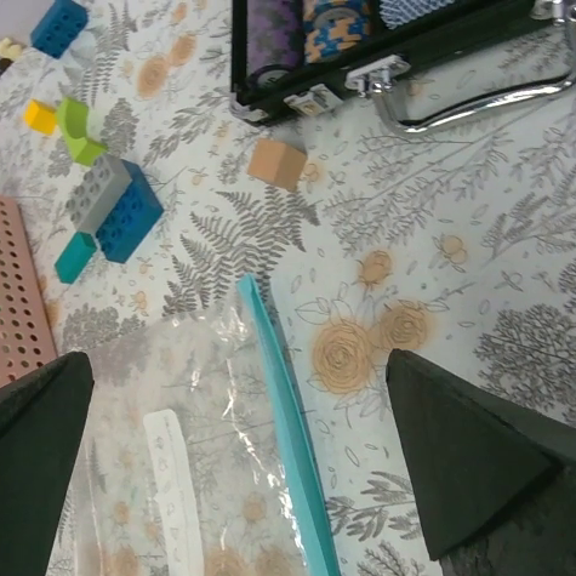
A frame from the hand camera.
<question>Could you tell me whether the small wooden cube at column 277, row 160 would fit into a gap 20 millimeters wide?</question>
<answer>No.</answer>
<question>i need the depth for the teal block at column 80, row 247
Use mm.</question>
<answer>488 millimeters.</answer>
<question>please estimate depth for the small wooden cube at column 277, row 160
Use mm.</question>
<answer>332 millimeters.</answer>
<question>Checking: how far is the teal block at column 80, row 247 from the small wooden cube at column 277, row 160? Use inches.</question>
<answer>9.3 inches.</answer>
